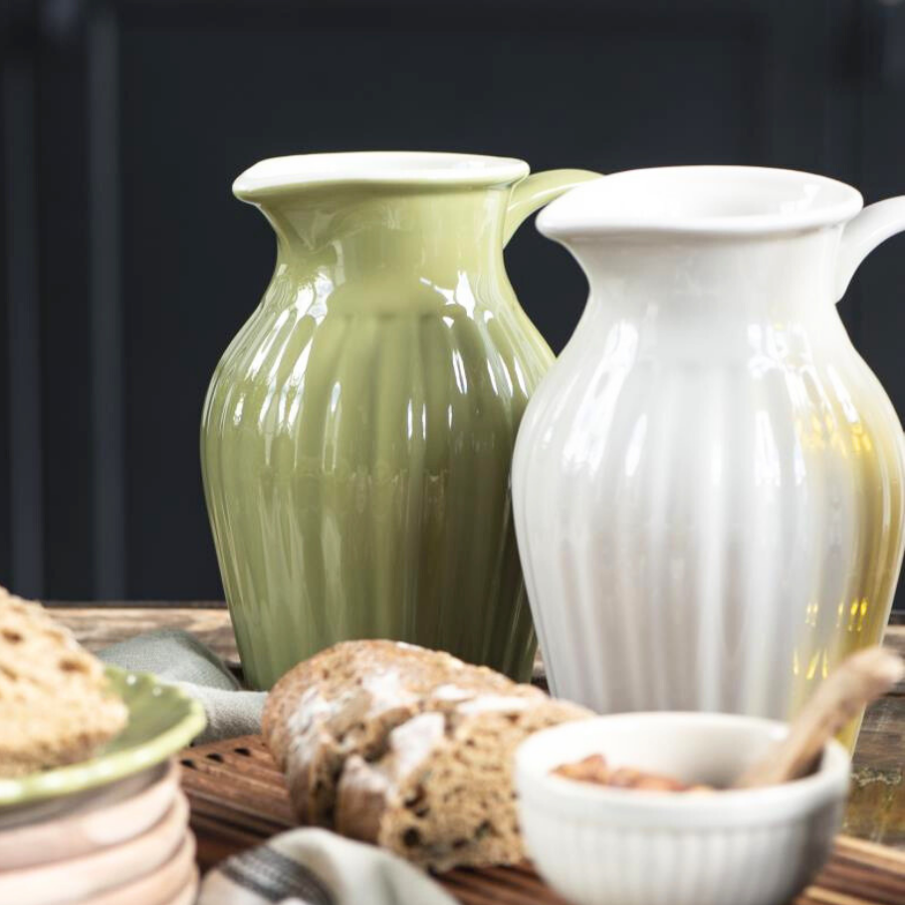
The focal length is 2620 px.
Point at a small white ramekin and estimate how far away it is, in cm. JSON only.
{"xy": [675, 832], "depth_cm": 79.4}
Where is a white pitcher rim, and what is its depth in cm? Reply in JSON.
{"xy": [700, 203], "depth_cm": 99.5}
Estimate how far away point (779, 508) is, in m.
0.951
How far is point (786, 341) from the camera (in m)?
0.973
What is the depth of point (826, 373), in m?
0.979
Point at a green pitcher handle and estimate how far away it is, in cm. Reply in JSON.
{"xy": [540, 195], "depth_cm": 111.6}
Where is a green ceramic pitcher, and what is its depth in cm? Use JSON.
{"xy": [378, 411], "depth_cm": 107.4}
